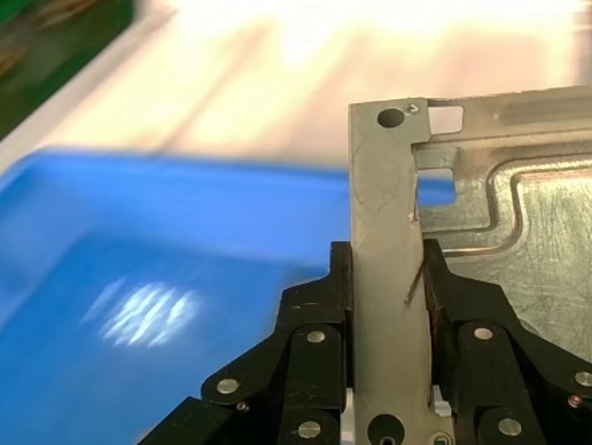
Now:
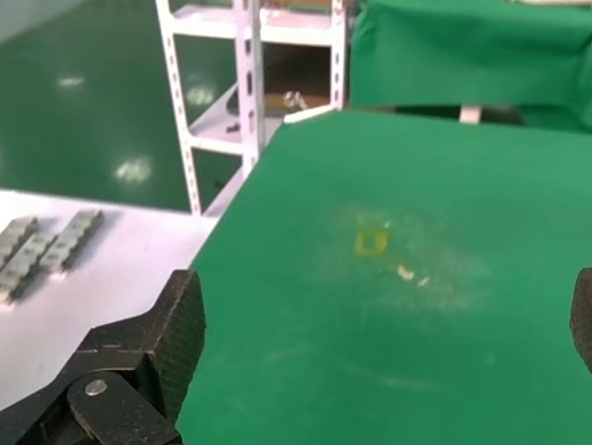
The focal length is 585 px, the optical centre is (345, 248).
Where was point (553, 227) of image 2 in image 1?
out of view
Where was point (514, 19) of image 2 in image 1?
out of view
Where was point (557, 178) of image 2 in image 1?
out of view
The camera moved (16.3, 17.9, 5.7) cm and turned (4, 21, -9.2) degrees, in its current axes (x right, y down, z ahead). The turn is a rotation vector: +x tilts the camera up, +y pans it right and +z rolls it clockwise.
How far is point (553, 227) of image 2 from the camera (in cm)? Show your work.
Same point in image 1: out of view, so can't triangulate
Depth: about 70.8 cm
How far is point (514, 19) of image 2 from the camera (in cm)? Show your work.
Same point in image 1: out of view, so can't triangulate
Depth: about 163.6 cm
